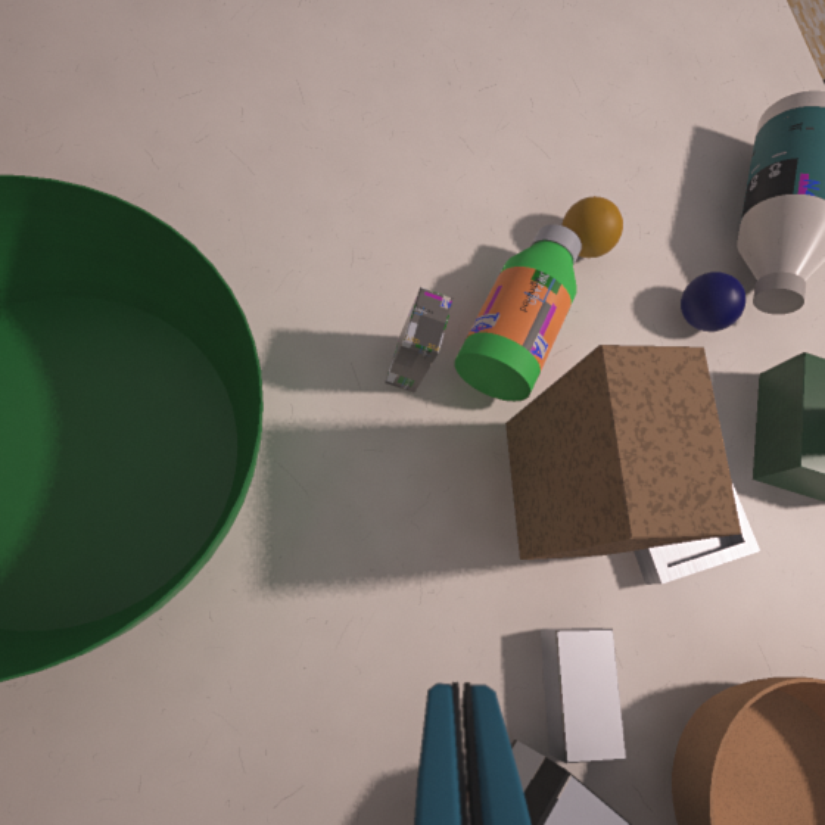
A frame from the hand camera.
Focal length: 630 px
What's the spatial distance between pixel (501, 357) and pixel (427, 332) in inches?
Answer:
1.9
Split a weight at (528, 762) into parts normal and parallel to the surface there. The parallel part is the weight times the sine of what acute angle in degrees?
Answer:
90
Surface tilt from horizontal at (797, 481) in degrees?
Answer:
90
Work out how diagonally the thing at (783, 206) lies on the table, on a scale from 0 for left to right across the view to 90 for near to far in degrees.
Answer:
72
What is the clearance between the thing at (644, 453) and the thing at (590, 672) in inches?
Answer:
1.5
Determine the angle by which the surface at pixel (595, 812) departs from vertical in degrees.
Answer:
90
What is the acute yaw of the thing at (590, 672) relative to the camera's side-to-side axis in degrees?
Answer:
89
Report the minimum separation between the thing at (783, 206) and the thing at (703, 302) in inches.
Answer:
0.3
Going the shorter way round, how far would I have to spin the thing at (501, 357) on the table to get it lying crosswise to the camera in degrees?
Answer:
63
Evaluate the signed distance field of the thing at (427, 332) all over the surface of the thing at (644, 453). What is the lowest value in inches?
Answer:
2.3
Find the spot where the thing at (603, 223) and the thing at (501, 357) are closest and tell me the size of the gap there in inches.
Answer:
0.3
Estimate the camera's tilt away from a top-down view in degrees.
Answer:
20
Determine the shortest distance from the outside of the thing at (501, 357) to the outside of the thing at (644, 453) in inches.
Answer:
0.3
